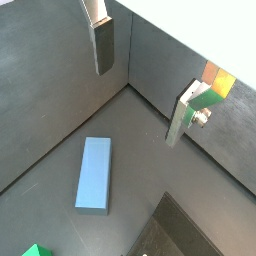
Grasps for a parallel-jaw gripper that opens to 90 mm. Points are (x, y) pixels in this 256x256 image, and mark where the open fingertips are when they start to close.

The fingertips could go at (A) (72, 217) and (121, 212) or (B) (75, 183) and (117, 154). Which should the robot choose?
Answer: B

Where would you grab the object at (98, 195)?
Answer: [[77, 176], [115, 177]]

